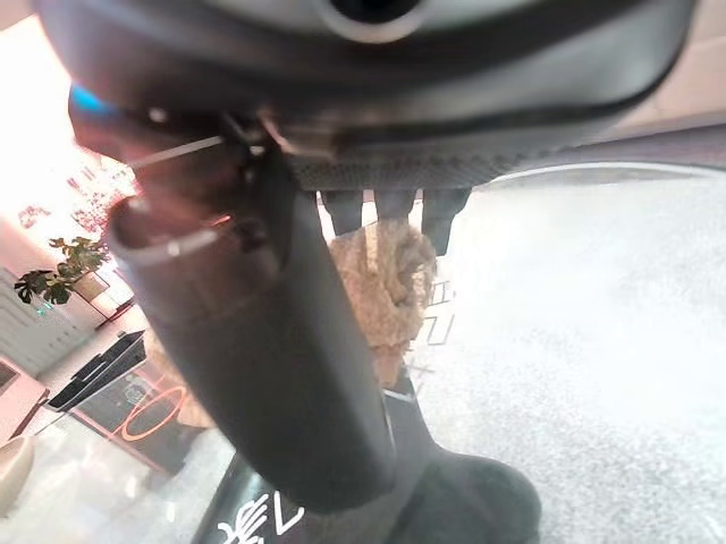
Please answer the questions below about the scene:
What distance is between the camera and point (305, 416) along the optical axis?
0.242 feet

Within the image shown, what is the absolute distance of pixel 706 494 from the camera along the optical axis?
30.4 cm

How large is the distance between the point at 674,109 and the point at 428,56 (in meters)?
1.00

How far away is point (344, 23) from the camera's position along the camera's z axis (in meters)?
0.04

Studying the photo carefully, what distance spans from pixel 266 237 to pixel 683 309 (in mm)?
647

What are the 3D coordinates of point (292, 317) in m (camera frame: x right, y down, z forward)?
(-0.012, 0.006, 0.063)

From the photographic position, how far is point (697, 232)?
0.59 metres

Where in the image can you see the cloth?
[381,272]

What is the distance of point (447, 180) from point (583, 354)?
539 mm

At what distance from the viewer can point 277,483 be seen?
8.4 cm

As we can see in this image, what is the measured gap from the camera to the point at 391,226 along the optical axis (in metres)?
0.11

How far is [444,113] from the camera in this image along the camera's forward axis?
5.0 cm

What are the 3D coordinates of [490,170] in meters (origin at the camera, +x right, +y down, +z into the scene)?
(0.026, -0.022, 0.068)

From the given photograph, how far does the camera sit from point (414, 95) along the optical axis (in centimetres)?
4.8

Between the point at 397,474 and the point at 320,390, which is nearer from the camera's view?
the point at 320,390

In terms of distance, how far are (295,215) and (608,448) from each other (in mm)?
464

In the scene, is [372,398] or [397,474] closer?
[372,398]

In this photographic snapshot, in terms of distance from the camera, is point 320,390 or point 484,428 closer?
point 320,390
